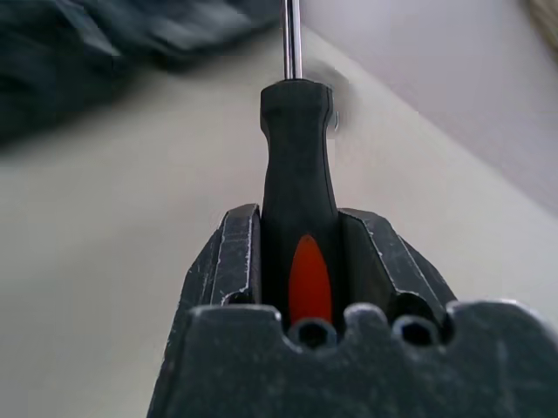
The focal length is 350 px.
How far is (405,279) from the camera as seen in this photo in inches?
2.50

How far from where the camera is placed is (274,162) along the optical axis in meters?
0.096

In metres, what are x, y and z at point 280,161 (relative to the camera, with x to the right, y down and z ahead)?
(0.001, -0.012, 0.095)

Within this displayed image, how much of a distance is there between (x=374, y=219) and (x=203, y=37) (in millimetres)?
243

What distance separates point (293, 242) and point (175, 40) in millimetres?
233

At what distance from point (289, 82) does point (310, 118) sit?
0.045 ft

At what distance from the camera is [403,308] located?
6.2 cm

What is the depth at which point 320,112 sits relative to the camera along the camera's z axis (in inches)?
3.84

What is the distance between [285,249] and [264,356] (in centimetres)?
3.3

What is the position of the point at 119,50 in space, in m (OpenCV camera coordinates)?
(-0.118, -0.115, 0.254)

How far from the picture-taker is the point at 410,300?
0.203ft

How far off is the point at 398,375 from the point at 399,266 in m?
0.021

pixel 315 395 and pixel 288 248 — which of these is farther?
pixel 288 248

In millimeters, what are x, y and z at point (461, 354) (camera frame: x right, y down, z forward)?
(30, 24, 55)

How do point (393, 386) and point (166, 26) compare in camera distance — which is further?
point (166, 26)

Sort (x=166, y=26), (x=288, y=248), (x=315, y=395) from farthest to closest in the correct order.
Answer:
(x=166, y=26)
(x=288, y=248)
(x=315, y=395)

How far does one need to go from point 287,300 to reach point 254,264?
16 mm

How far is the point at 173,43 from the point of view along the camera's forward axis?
0.849 feet

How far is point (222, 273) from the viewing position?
0.212 feet

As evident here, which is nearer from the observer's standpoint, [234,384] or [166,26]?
[234,384]

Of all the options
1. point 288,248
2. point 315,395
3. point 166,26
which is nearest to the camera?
point 315,395

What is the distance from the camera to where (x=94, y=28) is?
0.839ft

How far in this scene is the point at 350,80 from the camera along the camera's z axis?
0.920 ft
